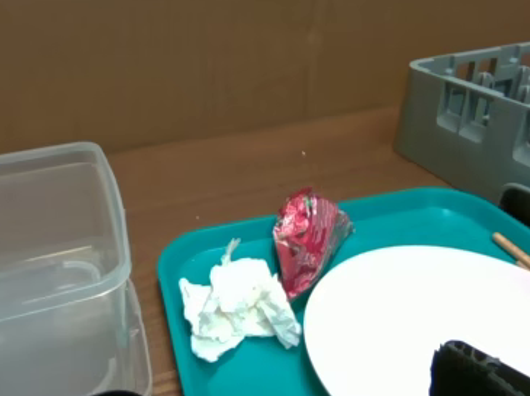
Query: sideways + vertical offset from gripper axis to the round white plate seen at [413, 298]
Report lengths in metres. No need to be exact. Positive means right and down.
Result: (+0.14, +0.14)
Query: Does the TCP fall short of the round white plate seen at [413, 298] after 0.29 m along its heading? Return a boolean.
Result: false
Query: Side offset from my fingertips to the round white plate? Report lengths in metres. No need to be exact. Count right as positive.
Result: +0.14
